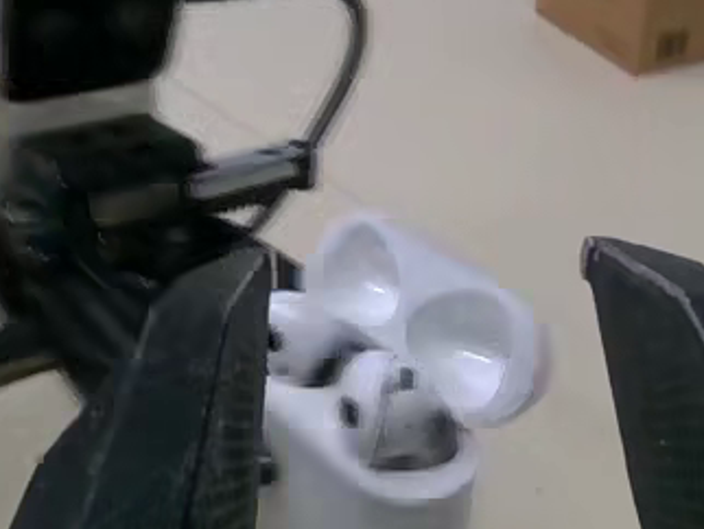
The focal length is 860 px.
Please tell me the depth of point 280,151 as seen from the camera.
230 mm.
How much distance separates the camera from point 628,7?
566 mm.
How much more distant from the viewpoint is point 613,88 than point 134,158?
373 mm.
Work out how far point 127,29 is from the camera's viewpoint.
197 mm.
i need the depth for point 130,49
201 mm.
